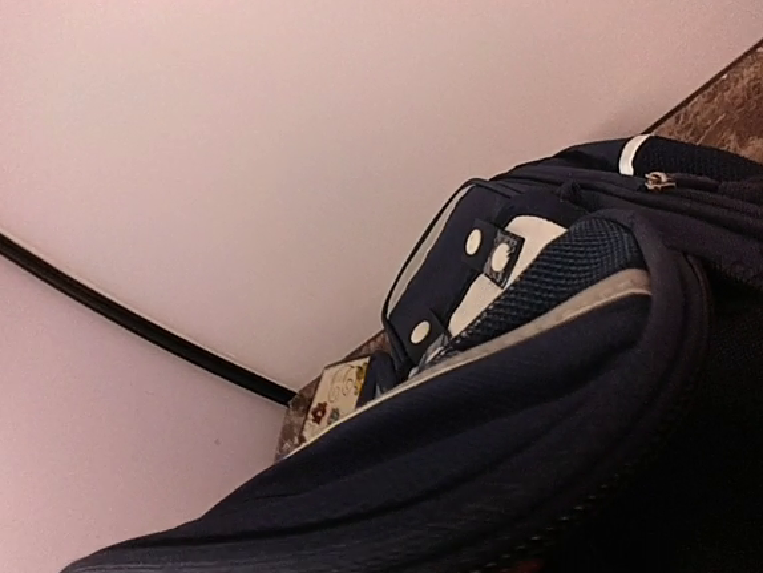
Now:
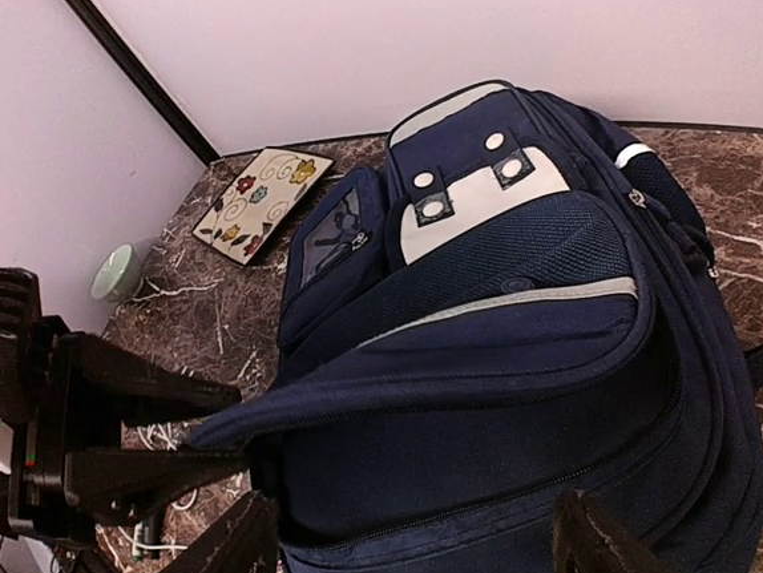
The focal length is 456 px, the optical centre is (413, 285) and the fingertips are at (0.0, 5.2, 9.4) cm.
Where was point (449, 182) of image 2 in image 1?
[448, 318]
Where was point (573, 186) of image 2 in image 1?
[569, 223]
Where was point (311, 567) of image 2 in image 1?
out of view
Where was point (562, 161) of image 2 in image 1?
[548, 207]
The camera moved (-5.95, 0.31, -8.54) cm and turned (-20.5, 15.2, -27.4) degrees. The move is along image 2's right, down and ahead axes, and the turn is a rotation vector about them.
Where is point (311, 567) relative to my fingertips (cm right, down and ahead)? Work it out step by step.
In image 1: out of view, so can't triangulate
Depth by eye ≈ 19.2 cm
Right of the camera ≈ -5.0 cm
Down from the camera ≈ 13.9 cm
Offset = (right, down, depth) - fingertips = (-5.0, 13.9, 19.2) - (0.0, 5.2, 9.4) = (-5.0, 8.7, 9.8) cm
Would the fingertips close on that exact spot? no
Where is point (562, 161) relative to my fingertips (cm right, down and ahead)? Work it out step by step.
In image 1: (548, 207)
Lens distortion: too large to triangulate
Depth by eye ≈ 26.9 cm
Right of the camera ≈ 9.4 cm
Down from the camera ≈ -7.8 cm
Offset = (right, down, depth) - fingertips = (9.4, -7.8, 26.9) - (0.0, 5.2, 9.4) = (9.4, -13.0, 17.5) cm
Would the fingertips close on that exact spot? no
